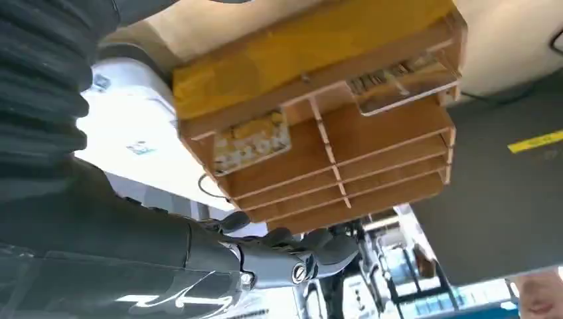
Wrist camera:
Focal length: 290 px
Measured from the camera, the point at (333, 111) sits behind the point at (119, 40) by 6.8 centimetres.
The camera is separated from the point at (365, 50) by 19.6 centimetres.
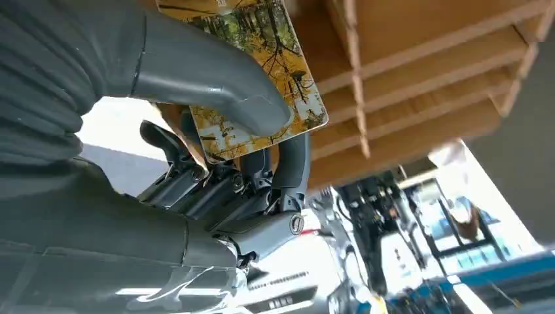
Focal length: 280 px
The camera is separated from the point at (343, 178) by 24.6 centimetres.
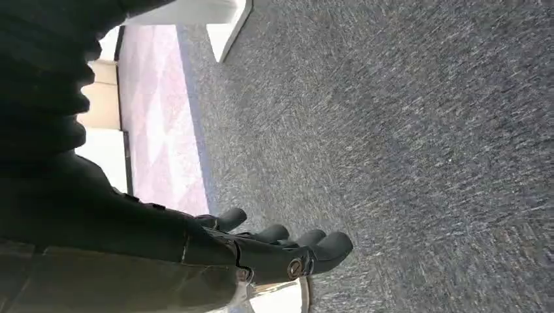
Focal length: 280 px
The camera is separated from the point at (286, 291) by 87.0 centimetres.
